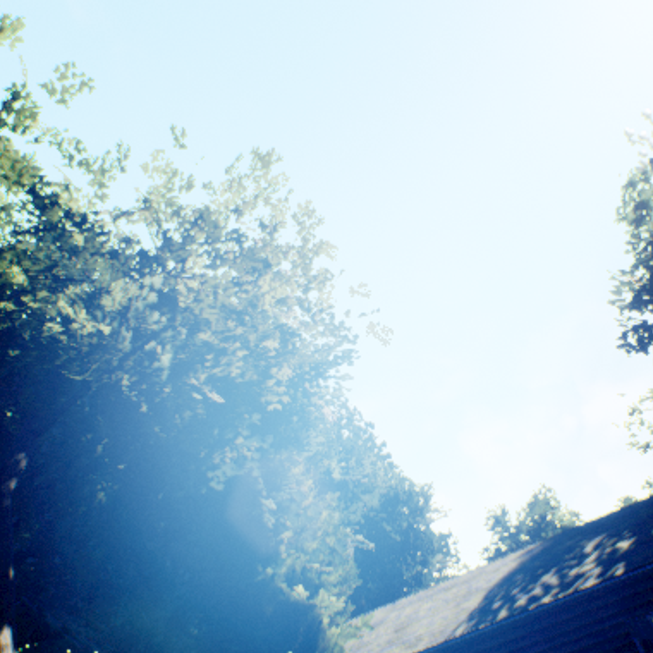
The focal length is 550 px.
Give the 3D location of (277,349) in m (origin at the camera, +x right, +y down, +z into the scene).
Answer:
(-1.37, 0.74, 16.30)

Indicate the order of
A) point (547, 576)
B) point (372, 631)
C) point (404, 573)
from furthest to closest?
point (404, 573) > point (372, 631) > point (547, 576)

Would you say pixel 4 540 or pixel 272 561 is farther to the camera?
pixel 272 561

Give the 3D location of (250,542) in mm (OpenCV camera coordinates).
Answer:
(-2329, 6755, 16905)

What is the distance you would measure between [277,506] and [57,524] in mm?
6221

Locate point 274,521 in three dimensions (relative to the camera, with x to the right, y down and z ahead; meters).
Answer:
(-1.57, 6.06, 16.73)

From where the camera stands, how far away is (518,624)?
13.3m

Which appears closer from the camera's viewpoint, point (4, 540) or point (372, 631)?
point (4, 540)

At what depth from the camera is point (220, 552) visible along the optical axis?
17867 mm

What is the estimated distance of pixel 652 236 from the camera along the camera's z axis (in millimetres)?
31433

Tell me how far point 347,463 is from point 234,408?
14.7 metres

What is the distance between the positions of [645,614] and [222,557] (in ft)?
39.6

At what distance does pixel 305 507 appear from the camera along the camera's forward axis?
19888 mm

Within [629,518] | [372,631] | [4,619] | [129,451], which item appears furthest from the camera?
[372,631]

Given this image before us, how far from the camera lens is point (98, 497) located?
1703 cm

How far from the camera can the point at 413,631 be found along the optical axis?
15.0 m

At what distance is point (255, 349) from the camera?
1553cm

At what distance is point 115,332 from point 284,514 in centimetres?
842

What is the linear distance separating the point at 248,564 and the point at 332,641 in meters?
3.75

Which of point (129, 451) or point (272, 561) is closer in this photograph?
point (129, 451)

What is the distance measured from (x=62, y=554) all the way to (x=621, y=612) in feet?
49.0

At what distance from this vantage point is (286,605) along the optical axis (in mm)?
16880

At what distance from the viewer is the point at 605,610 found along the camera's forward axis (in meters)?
12.4
